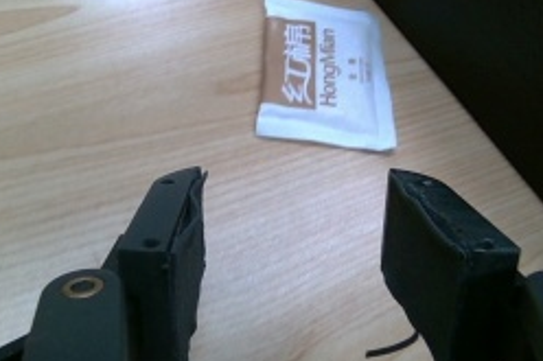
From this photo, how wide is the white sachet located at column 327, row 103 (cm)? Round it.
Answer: 5 centimetres.
